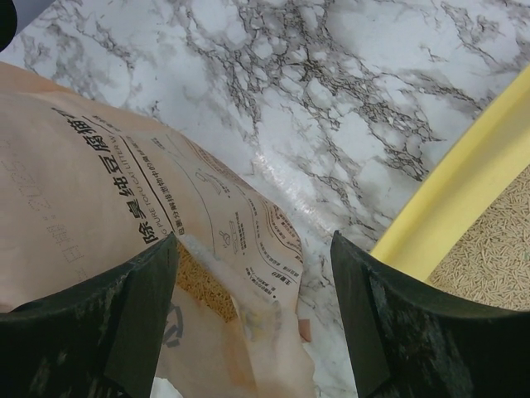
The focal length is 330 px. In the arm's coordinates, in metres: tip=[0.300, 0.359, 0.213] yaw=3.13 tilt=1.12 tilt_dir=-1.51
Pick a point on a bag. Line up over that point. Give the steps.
Bag: pixel (102, 180)
Going straight down, the gripper lands at: (283, 259)
Gap right in the picture ~ -0.071 m
Gap up in the picture ~ 0.031 m
Picture right, in the arm's axes = (cos(yaw), sin(yaw)) = (cos(3.13), sin(3.13)) = (-1.000, 0.012)
Picture up, in the arm's axes = (-sin(yaw), cos(yaw)) = (-0.012, -1.000)
Move = gap right * picture right + gap up * picture up = -0.071 * (-1.000, 0.012) + 0.031 * (-0.012, -1.000) = (0.071, -0.032) m
New position = tip + move = (0.300, 0.359) + (0.071, -0.032) = (0.371, 0.327) m
Distance to move = sqrt(0.071**2 + (-0.032)**2) = 0.078 m
Lined up before the move (within 0.02 m)? 0.078 >= 0.02, so no
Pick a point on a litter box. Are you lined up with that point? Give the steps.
Litter box: pixel (469, 248)
Going straight down, the gripper lands at: (283, 259)
Gap right in the picture ~ 0.164 m
Gap up in the picture ~ 0.010 m
Picture right, in the arm's axes = (cos(yaw), sin(yaw)) = (cos(3.13), sin(3.13)) = (-1.000, 0.012)
Picture up, in the arm's axes = (-sin(yaw), cos(yaw)) = (-0.012, -1.000)
Move = gap right * picture right + gap up * picture up = 0.164 * (-1.000, 0.012) + 0.010 * (-0.012, -1.000) = (-0.164, -0.008) m
New position = tip + move = (0.300, 0.359) + (-0.164, -0.008) = (0.136, 0.351) m
Distance to move = sqrt((-0.164)**2 + (-0.008)**2) = 0.164 m
Lined up (within 0.02 m)? 0.164 >= 0.02, so no
